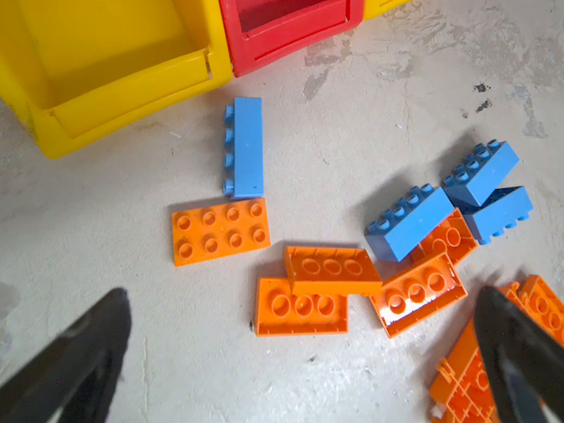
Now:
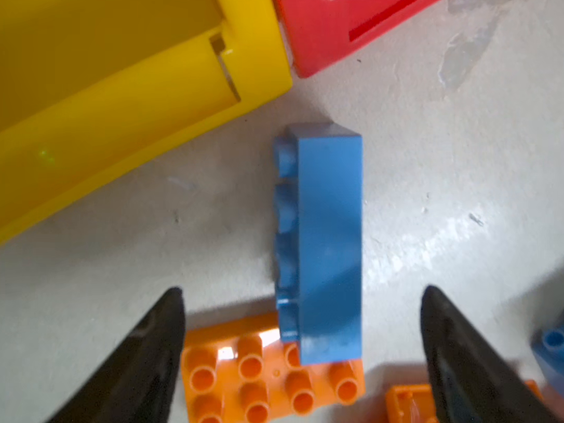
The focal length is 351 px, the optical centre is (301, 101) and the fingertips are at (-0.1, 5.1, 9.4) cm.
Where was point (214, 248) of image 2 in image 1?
[191, 169]
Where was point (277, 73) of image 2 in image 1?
[226, 72]
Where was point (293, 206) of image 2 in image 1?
[232, 129]
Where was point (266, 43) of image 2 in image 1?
[223, 57]
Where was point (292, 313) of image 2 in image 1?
[231, 177]
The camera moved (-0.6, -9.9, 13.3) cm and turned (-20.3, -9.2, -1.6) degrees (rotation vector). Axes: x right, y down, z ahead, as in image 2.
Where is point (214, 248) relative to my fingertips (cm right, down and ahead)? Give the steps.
Match in image 1: (191, 169)
Lens distortion: small
With the camera's turn undone = (191, 169) rotated by (20.3, 9.2, 1.6) degrees = (251, 41)
Disparity in y = 41 - 248 = -207 px
Pixels from centre = 41 - 101 = -60 px
Depth = (focal length × move down - pixels from centre × move ahead) / disparity = (351 × (-9.9) - (-60) × 13.3) / (-207) = (-3474.9 - (-798)) / (-207) = -2676.9 / (-207) = 12.9 cm
Right of the camera ≈ -3.2 cm
Down from the camera ≈ 5.1 cm
From the fingertips = (right, down, depth) - fingertips = (-3.2, 5.1, 12.9) - (-0.1, 5.1, 9.4) = (-3.1, 0.0, 3.5) cm
Between the fingers? no
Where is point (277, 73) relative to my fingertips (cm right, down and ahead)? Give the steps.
Match in image 1: (226, 72)
Lens distortion: small
With the camera's turn undone = (226, 72) rotated by (20.3, 9.2, 1.6) degrees = (282, -62)
Disparity in y = -62 - 73 = -135 px
Pixels from centre = -62 - 101 = -163 px
Depth = (focal length × move down - pixels from centre × move ahead) / disparity = (351 × (-9.9) - (-163) × 13.3) / (-135) = (-3474.9 - (-2167.9)) / (-135) = -1307 / (-135) = 9.7 cm
Right of the camera = (x - centre x) × depth / focal length = (277 - 301) × 9.7 / 351 = -0.7 cm
Down from the camera = (y - centre y) × depth / focal length = (73 - 101) × 9.7 / 351 = -0.8 cm
From the fingertips = (right, down, depth) - fingertips = (-0.7, -0.8, 9.7) - (-0.1, 5.1, 9.4) = (-0.6, -5.9, 0.3) cm
Between the fingers? no
